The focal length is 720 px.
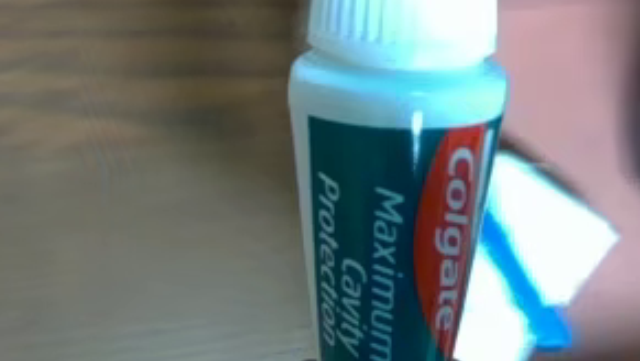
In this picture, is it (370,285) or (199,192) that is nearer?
(370,285)

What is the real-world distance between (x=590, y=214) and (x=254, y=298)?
13.4 cm

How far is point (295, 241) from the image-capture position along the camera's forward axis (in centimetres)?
28.3

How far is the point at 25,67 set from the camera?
0.278m

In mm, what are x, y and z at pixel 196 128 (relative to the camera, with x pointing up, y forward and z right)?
(20, 283, -48)

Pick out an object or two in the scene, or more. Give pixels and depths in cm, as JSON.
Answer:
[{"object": "toothpaste tube", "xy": [394, 190], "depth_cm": 5.8}]

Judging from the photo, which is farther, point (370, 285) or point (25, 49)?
point (25, 49)

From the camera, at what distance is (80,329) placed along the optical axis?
274 millimetres

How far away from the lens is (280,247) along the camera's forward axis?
0.283 meters

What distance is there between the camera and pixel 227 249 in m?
0.281

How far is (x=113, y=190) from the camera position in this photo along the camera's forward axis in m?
0.278

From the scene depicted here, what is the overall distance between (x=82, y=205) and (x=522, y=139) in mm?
177

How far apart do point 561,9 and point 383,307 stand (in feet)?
0.879

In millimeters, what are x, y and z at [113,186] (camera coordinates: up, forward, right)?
(-2, 279, -78)

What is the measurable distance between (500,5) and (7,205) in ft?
0.683

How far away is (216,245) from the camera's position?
11.05 inches

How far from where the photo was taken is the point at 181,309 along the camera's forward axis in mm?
278

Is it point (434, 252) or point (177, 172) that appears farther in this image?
point (177, 172)
